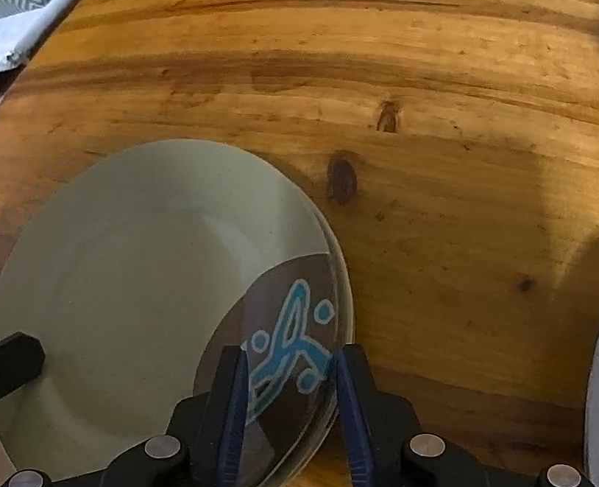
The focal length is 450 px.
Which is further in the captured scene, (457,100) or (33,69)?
(33,69)

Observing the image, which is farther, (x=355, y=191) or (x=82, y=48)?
(x=82, y=48)

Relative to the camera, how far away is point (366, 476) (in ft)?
0.24

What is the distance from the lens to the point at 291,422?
0.388ft

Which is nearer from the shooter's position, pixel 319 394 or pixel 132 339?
pixel 319 394

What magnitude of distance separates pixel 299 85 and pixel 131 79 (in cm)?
12.3

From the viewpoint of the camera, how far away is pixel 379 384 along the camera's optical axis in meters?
0.15

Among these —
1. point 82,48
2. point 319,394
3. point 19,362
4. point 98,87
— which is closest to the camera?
point 319,394

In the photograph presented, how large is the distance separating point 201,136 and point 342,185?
0.08m

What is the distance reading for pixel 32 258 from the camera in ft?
0.57

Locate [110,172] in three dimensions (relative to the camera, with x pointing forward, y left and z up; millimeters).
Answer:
(183, 82, 31)

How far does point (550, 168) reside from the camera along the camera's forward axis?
0.17m

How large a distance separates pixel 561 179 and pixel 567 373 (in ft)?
0.26

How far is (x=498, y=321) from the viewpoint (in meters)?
0.15

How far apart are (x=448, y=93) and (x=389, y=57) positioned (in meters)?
0.04

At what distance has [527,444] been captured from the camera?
125 mm

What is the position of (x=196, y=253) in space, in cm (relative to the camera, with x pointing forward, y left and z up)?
(17.0, 3.9, -0.4)

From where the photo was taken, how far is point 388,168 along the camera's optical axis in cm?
18.6

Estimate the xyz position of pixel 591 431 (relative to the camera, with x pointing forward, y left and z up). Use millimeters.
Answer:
(89, -73, -47)

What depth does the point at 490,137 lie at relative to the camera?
17.9 centimetres

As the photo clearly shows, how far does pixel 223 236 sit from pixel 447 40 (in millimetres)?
154

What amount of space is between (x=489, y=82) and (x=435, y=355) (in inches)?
5.13

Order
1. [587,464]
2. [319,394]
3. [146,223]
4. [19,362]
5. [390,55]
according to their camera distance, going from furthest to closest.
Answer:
[390,55]
[146,223]
[19,362]
[319,394]
[587,464]
